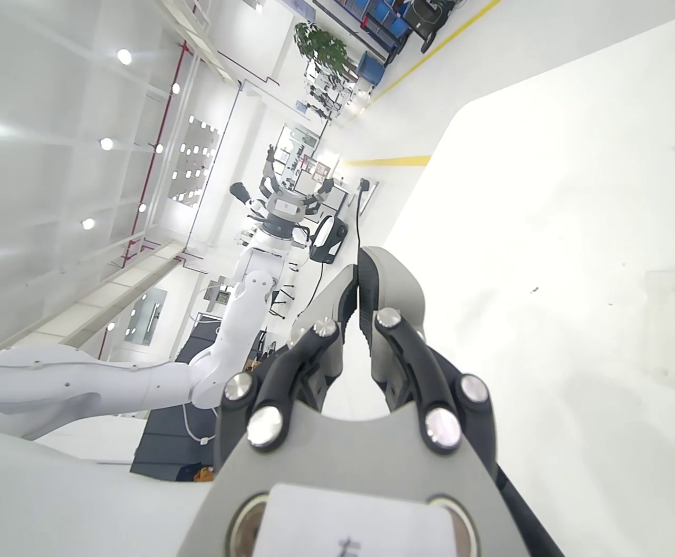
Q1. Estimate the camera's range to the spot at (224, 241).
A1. Approximately 727.1 centimetres.

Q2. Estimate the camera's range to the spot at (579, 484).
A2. Approximately 23.0 centimetres.

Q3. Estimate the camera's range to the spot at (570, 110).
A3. Approximately 37.7 centimetres.

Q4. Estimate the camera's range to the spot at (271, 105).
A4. Approximately 655.2 centimetres.

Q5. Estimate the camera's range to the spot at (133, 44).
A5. Approximately 459.7 centimetres.

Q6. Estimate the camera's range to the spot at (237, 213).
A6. Approximately 710.9 centimetres.

